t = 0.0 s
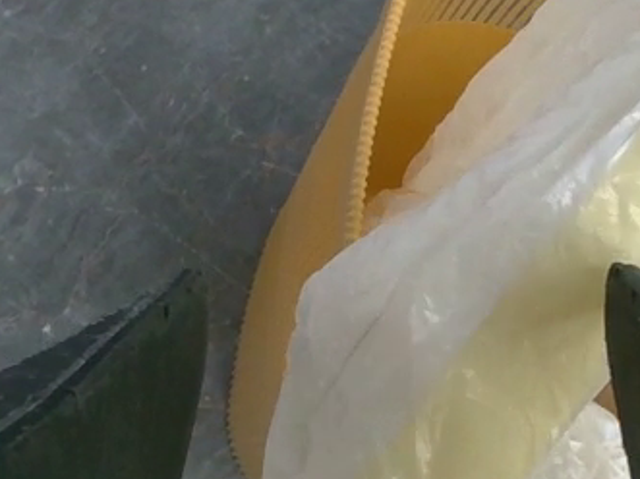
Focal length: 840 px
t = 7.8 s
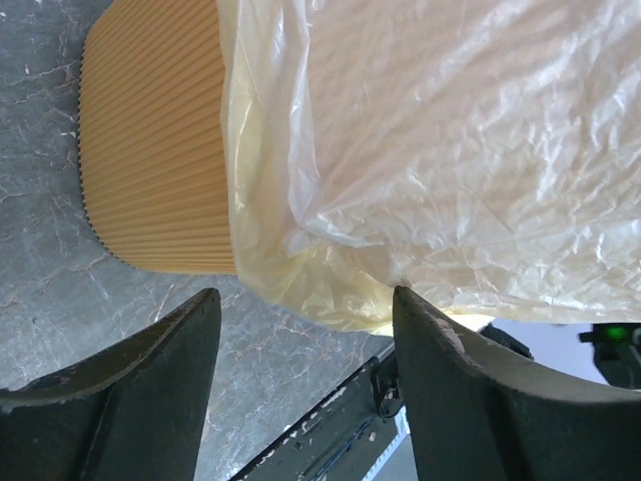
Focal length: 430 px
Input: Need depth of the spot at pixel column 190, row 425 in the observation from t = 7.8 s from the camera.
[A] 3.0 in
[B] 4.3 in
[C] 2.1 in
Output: B
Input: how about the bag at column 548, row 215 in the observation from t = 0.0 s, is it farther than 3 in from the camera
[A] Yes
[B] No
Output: A
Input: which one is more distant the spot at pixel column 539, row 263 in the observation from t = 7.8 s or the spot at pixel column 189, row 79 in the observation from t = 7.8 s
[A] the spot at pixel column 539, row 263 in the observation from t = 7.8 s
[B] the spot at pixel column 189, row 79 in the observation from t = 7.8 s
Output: B
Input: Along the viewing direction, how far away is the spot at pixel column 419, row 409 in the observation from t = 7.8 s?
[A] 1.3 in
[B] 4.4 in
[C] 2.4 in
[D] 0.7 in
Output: B
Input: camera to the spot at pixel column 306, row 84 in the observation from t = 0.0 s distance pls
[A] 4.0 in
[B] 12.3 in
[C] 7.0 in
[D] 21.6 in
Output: D
